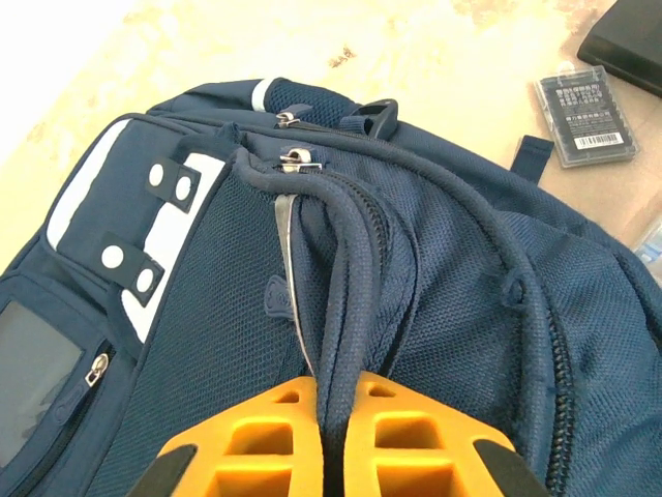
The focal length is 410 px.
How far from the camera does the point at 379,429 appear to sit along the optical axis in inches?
2.78

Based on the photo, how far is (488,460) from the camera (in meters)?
0.06

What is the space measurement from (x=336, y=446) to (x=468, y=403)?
42 mm

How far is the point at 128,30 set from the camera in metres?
0.45

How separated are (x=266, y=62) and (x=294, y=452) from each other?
0.41 m

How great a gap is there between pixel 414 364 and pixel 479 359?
1.6 centimetres

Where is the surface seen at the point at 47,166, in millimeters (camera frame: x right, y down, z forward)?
(-273, -80, 391)

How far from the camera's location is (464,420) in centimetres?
6.8

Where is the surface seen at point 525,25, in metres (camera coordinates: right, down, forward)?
(0.187, -0.210, 0.378)

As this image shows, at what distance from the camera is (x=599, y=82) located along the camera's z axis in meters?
0.34

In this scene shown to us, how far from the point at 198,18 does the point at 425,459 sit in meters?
0.50

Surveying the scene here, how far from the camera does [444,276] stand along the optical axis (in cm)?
10.6

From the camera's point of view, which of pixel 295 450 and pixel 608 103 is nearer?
pixel 295 450

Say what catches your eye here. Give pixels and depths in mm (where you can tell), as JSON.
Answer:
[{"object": "pencil case", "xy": [626, 41], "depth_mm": 332}, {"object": "zip", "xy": [300, 158]}, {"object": "table", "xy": [414, 52], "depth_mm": 384}, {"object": "clear pack", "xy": [652, 243]}, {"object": "grey rectangle", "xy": [588, 114], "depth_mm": 327}]

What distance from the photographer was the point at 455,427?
0.07 metres

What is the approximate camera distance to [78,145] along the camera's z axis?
39.5 cm

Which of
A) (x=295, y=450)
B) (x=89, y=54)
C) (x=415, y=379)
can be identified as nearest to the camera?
(x=295, y=450)

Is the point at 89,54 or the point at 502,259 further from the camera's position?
the point at 89,54
